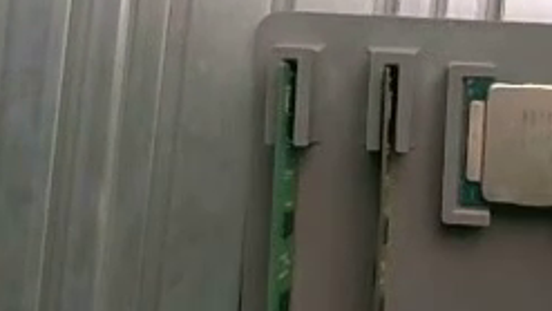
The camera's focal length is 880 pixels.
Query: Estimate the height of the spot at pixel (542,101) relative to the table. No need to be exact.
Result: 2 cm
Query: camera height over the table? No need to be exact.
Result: 34 cm
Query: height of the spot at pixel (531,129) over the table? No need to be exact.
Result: 2 cm
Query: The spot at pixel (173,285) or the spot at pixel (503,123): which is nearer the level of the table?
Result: the spot at pixel (173,285)
